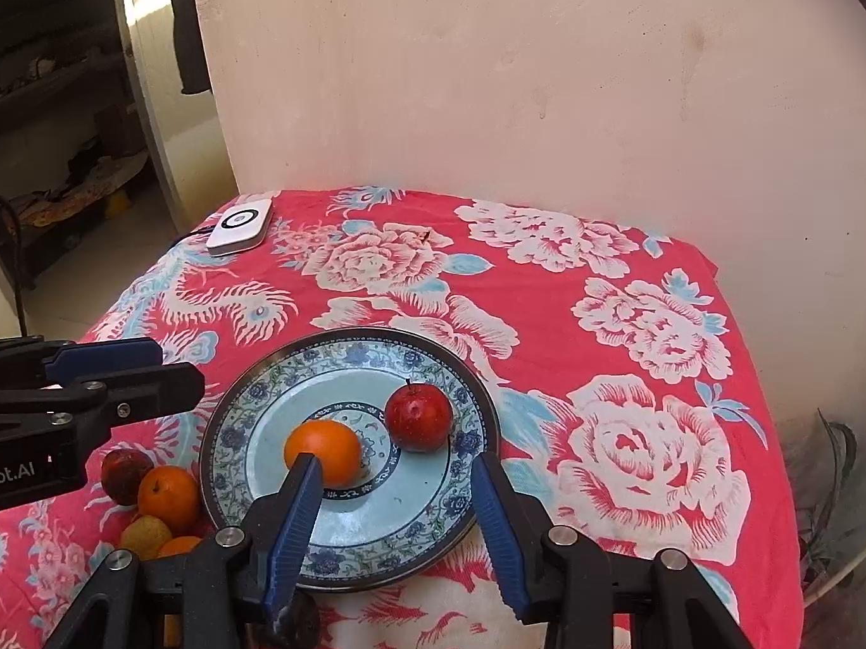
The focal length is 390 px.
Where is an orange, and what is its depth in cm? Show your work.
Location: (329, 440)
Edge pixels: (291, 432), (359, 468)
Apparent size = sqrt((359 - 291)^2 + (468 - 432)^2) = 77 px
Physical size ≈ 3.4 cm
Distance from the camera = focal length * physical size / apparent size = 390 * 3.4 / 77 = 17.2 cm
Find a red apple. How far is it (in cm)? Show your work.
Location: (417, 412)
Edge pixels: (413, 451), (424, 383)
Apparent size = sqrt((424 - 413)^2 + (451 - 383)^2) = 69 px
Physical size ≈ 3.1 cm
Distance from the camera = focal length * physical size / apparent size = 390 * 3.1 / 69 = 17.5 cm
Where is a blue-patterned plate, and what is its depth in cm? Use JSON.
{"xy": [378, 532], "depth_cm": 15.8}
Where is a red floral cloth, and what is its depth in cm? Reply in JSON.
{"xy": [604, 343], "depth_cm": 23.0}
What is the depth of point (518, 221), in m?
0.34
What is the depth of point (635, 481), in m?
0.16
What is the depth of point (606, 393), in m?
0.20
